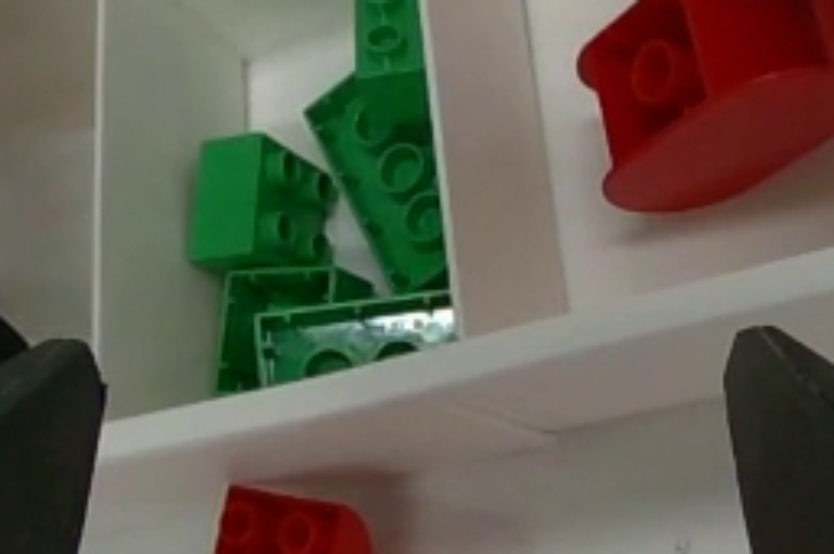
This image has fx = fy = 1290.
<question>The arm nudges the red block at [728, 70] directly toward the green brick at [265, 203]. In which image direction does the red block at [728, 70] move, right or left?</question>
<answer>Left</answer>
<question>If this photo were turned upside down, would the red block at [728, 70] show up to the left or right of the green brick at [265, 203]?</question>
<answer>Left</answer>
